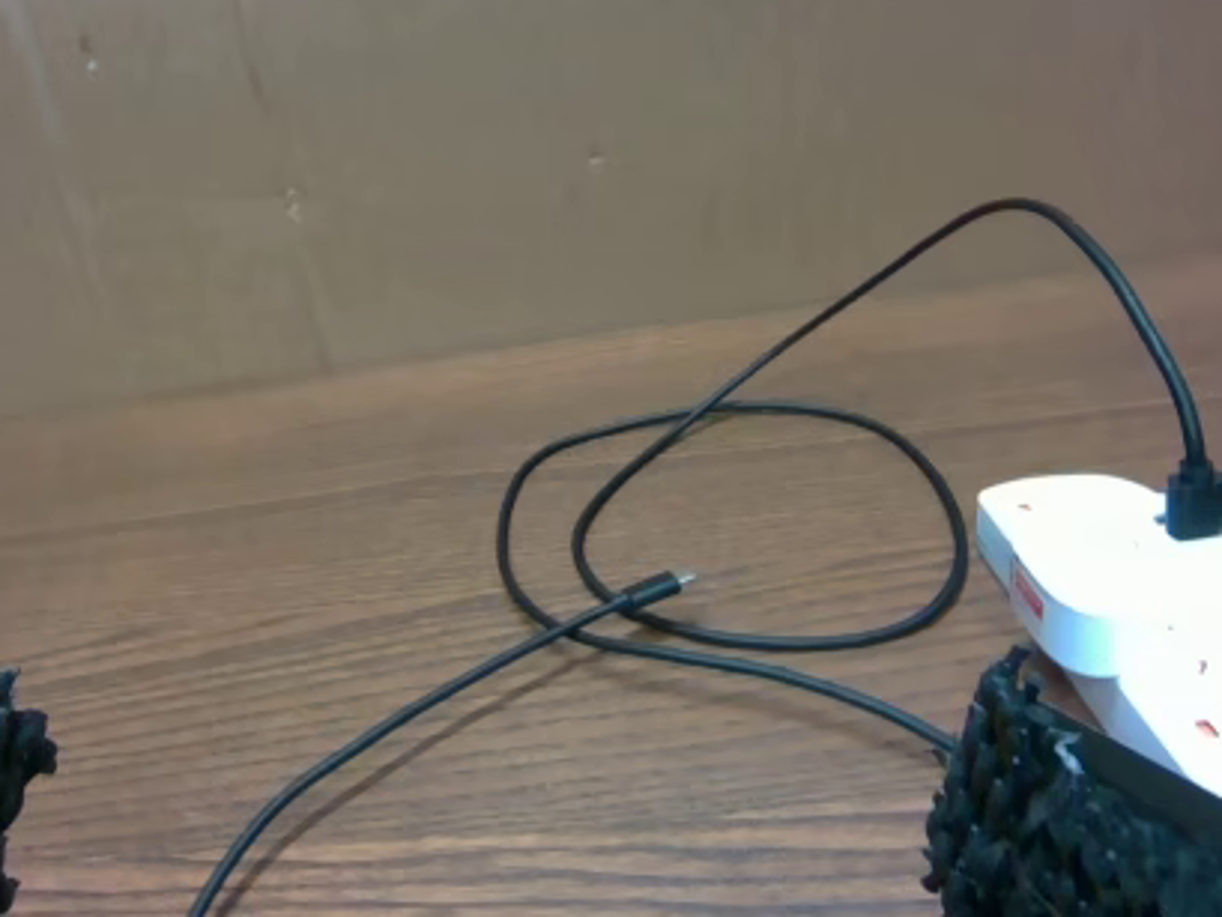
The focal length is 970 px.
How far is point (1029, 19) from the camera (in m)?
0.530
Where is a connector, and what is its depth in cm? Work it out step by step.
Location: (1199, 494)
Opposite edges: (1196, 464), (1196, 539)
Span in pixels = 539 − 464 = 75 px
Physical span ≈ 2.2 cm
Distance from the camera = focal length × physical span ÷ span in pixels = 970 × 2.2 ÷ 75 = 28.5 cm
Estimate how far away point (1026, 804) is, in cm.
8.3
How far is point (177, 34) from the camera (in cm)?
57.0
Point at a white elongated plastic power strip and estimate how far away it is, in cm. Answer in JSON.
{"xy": [1220, 691], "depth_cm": 26.4}
